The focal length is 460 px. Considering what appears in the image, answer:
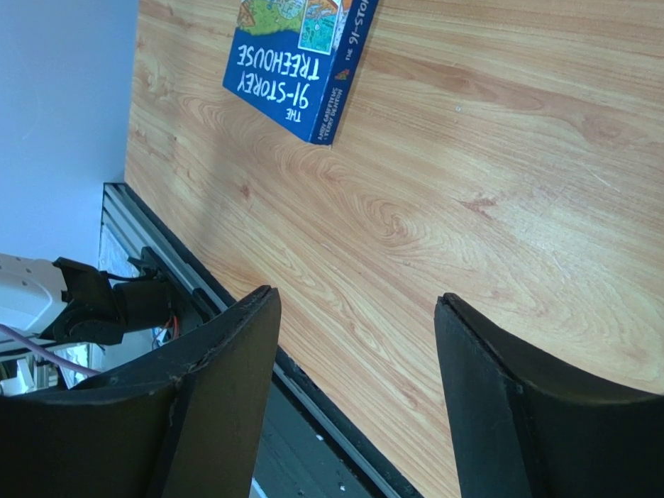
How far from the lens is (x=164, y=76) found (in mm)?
586

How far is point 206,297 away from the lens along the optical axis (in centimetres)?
54.6

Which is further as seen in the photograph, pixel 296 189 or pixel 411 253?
pixel 296 189

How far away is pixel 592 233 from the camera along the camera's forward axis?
8.62 inches

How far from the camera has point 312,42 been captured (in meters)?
0.331

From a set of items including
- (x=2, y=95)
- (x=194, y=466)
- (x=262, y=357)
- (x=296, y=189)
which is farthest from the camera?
(x=2, y=95)

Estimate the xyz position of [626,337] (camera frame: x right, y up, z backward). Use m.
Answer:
(0.142, -0.042, -0.211)

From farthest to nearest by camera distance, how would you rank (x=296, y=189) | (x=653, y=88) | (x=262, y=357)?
(x=296, y=189)
(x=653, y=88)
(x=262, y=357)

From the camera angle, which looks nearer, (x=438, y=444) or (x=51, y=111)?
(x=438, y=444)

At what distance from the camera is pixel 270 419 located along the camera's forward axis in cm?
45.5

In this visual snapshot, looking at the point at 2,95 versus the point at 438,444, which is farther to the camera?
the point at 2,95

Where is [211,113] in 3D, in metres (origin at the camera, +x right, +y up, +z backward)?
(-0.130, 0.147, -0.503)

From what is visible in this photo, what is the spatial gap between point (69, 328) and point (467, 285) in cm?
42.8

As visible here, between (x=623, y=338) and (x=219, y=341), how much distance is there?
0.200 metres

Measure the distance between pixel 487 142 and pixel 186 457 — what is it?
0.770 feet

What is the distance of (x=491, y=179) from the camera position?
258mm

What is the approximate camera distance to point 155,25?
23.49 inches

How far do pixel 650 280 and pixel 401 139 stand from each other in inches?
6.66

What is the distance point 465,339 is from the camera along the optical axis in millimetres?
104

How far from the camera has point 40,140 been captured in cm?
70.6

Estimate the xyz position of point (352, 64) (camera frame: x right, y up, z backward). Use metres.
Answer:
(0.016, 0.133, -0.328)

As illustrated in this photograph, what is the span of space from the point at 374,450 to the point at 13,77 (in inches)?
26.71

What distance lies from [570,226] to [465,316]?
0.477ft
